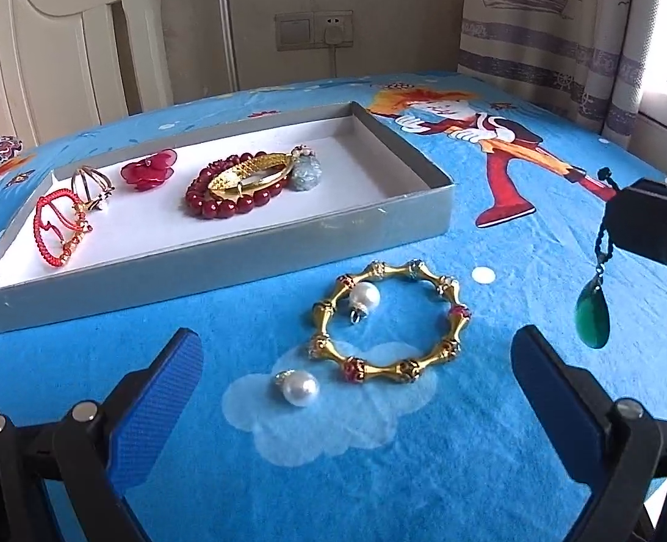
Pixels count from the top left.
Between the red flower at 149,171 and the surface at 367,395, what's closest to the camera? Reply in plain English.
The surface at 367,395, by the look of it.

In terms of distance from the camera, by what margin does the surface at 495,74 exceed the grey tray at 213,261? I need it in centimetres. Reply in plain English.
Looks like 33.0 cm.

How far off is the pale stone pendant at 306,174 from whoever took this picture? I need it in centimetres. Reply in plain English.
24.5 cm, roughly.

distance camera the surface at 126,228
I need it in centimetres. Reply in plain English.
23.2 cm.

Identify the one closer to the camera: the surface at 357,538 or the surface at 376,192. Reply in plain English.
It looks like the surface at 357,538 is nearer.

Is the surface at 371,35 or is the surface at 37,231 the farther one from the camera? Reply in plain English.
The surface at 371,35 lies farther out.

